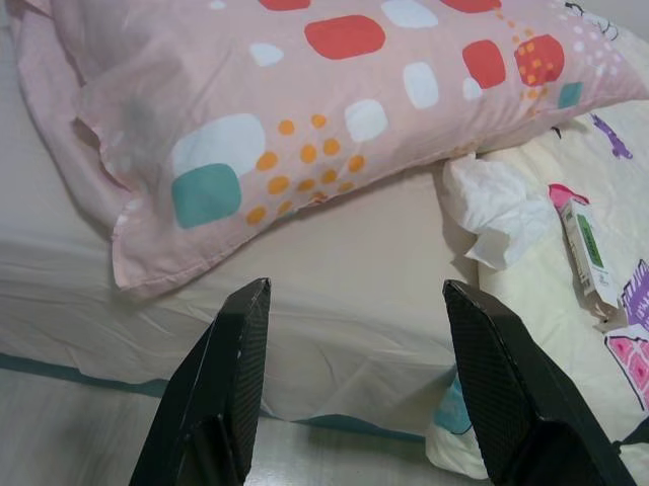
Camera-wise, the point at (114,433) or the point at (380,329), which is closer? the point at (380,329)
How far off is the small green-and-white box @ (587,249) from whoever took this picture? A rough figure will do. 17 inches
How big is the depth gap between the point at (312,430) and the crumpled tissue @ (498,209)? A rough figure will do. 12 inches
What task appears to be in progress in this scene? Possibly tidying a bed
Depth ordering question: the point at (608,304) in front of the point at (618,263) relative to the camera? yes
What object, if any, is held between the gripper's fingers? Nothing
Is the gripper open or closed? Open
